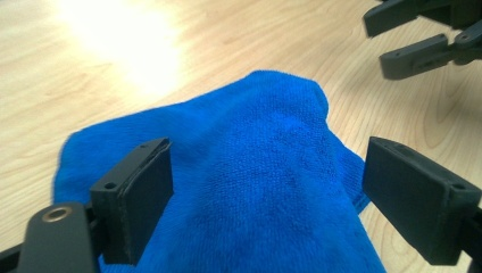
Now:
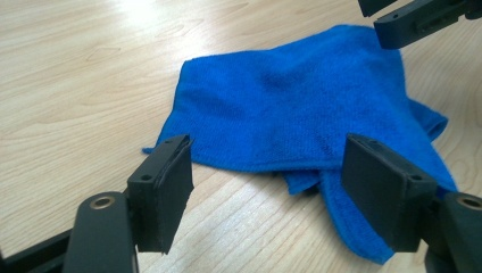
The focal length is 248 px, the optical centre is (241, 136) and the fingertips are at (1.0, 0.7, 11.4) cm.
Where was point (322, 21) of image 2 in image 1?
[253, 50]
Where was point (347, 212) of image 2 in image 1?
out of view
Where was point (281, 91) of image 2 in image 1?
[187, 167]
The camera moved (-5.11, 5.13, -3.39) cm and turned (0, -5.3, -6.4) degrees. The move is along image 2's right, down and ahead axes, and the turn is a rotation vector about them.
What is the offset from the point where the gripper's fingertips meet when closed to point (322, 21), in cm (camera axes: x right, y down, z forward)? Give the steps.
In image 1: (253, 50)
Lens distortion: small
Without the rotation = (253, 50) rotated by (0, 5.3, 6.4) degrees = (286, 52)
Parallax in x = 286 − 322 = -36 px
Pixels from centre = 286 − 241 = 45 px
Depth = (focal length × move right − pixels from centre × move ahead) ÷ parallax = (248 × (-5.11) − 45 × (-3.39)) ÷ (-36) = (-1267.28 − (-152.55)) ÷ (-36) = -1114.73 ÷ (-36) = 31.0 cm
Right of the camera ≈ 10.2 cm
Down from the camera ≈ -14.6 cm
From the fingertips = (right, down, depth) − fingertips = (10.2, -14.6, 31.0) − (1.0, 0.7, 11.4) = (9.2, -15.3, 19.6) cm
If I closed now, would that point be between the fingertips? no
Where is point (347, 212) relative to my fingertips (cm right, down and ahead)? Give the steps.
In image 1: out of view, so can't triangulate
Depth by eye ≈ 14.5 cm
Right of the camera = (x − centre x) × depth ÷ focal length = (347 − 241) × 14.5 ÷ 248 = 6.2 cm
Down from the camera = (y − centre y) × depth ÷ focal length = (212 − 136) × 14.5 ÷ 248 = 4.4 cm
From the fingertips = (right, down, depth) − fingertips = (6.2, 4.4, 14.5) − (1.0, 0.7, 11.4) = (5.2, 3.7, 3.1) cm
If I closed now, would that point be between the fingertips? no
